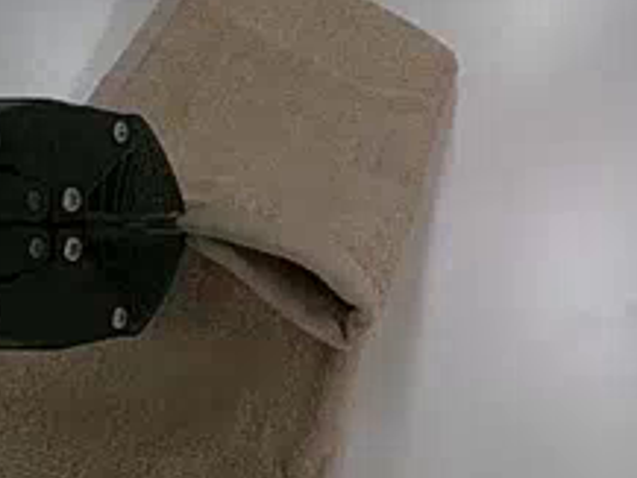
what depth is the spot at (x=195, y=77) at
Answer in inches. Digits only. 14.4
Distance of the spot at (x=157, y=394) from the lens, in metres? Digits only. 0.273
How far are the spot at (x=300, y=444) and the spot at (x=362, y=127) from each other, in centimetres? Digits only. 18.8
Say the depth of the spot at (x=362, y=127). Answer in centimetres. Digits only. 37.9
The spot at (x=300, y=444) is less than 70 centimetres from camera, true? Yep.
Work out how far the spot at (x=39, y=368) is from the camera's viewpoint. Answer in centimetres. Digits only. 26.6
